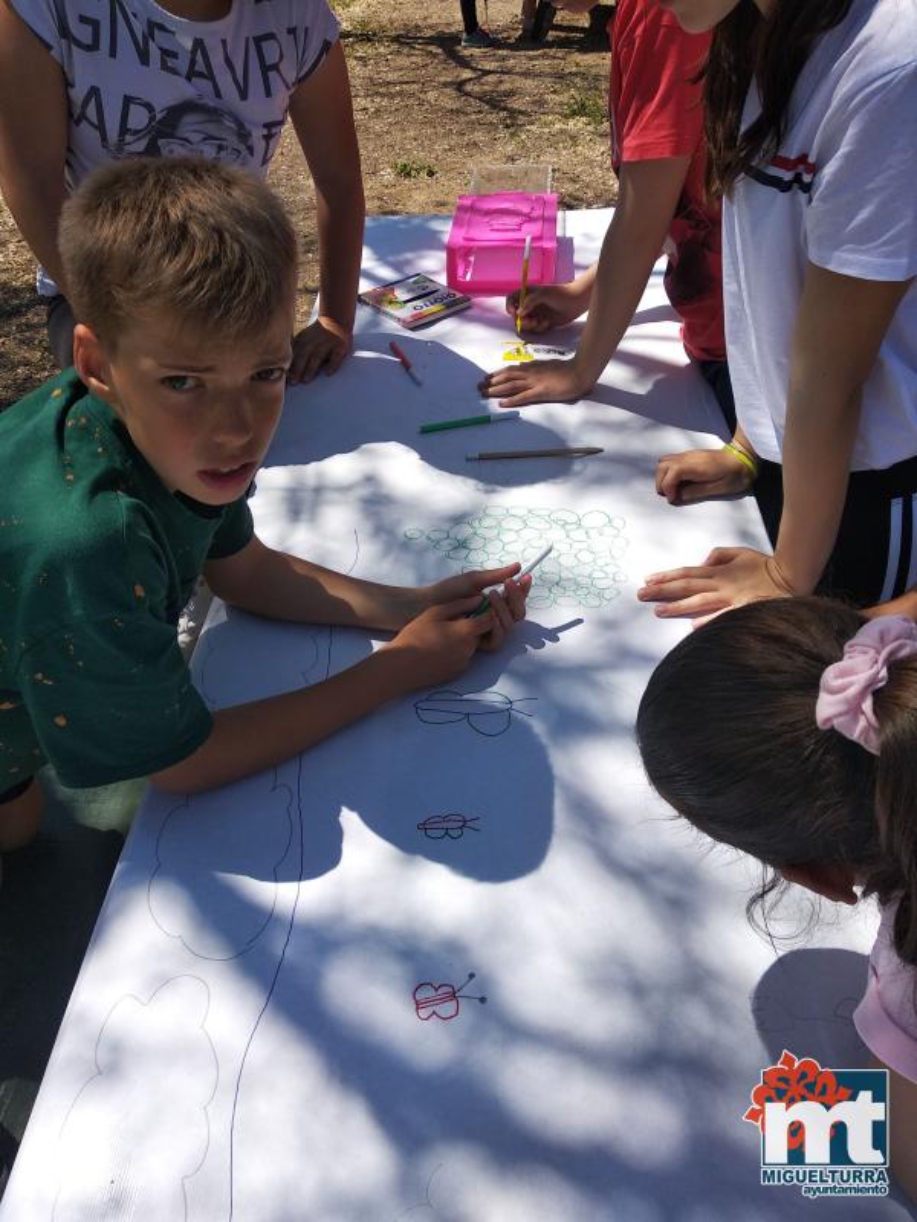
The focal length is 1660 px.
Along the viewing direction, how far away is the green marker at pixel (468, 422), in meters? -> Roughly 2.17 meters from the viewpoint.
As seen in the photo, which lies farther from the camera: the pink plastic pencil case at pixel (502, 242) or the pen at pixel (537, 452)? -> The pink plastic pencil case is further away.
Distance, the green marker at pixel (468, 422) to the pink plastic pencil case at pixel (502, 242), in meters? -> Roughly 0.44 meters in a straight line.
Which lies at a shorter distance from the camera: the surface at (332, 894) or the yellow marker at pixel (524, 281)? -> The surface at (332, 894) is the nearer one.
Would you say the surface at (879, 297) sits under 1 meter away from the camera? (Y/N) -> N.
